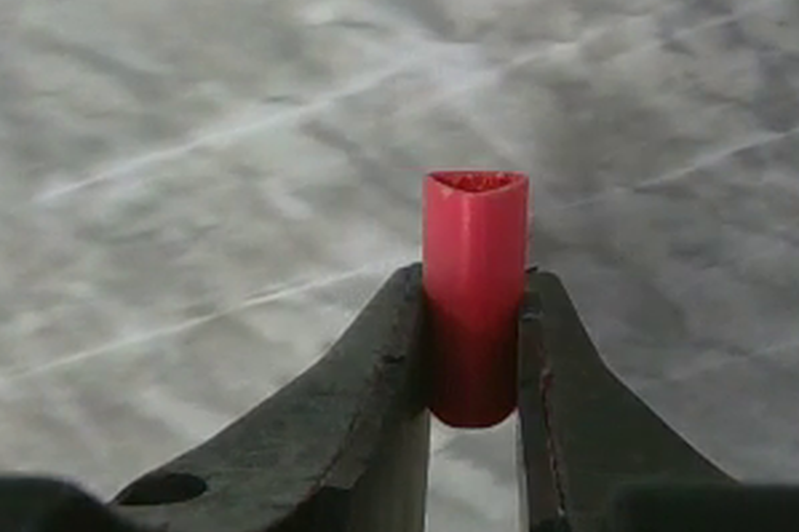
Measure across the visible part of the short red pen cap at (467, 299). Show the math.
Actual span ≈ 1.1 cm
Endpoints: (426, 299), (519, 299)
Span in pixels = 519 − 426 = 93 px
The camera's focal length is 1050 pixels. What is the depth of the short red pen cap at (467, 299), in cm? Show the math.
Distance = focal length × actual span / span in pixels = 1050 × 1.1 / 93 = 12.4 cm
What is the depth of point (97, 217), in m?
0.169
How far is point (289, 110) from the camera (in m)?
0.156
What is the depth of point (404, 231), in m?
0.163
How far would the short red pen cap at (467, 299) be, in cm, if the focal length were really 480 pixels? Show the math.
Distance = focal length × actual span / span in pixels = 480 × 1.1 / 93 = 5.7 cm
